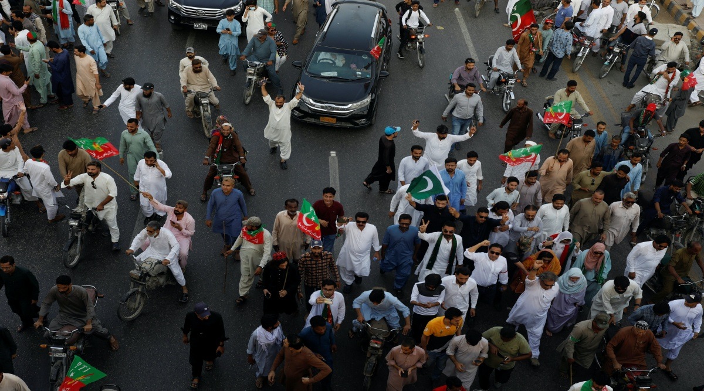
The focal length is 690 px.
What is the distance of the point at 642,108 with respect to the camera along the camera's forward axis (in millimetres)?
13891

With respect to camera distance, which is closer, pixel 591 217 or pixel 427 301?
pixel 427 301

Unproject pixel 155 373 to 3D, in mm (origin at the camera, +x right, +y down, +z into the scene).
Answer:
(-2514, 2277, 8797)

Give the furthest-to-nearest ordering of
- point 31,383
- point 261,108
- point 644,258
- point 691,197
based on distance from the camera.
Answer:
point 261,108 > point 691,197 > point 644,258 > point 31,383

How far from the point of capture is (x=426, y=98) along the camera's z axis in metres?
15.3

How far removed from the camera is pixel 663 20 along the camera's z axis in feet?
63.5

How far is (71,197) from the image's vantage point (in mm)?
11594

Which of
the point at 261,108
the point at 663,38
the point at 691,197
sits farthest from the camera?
the point at 663,38

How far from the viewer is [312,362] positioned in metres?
7.89

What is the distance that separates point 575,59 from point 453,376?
1095 cm

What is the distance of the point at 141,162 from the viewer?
10.6 metres

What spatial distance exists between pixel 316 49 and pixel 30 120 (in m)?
5.87

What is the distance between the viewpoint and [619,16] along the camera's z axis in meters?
17.3

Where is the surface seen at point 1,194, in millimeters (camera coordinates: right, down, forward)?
(-5332, -9, 10445)

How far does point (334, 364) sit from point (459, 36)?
11.2 metres

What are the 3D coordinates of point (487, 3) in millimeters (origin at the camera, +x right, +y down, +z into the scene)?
(3832, -5412, 19375)

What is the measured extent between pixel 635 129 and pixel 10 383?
38.0ft

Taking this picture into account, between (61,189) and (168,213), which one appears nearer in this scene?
(168,213)

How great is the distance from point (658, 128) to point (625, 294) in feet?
23.2

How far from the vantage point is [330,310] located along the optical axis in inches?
339

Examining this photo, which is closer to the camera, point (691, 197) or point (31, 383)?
point (31, 383)

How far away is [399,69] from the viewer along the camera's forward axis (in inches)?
649

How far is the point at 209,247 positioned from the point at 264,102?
4.67m
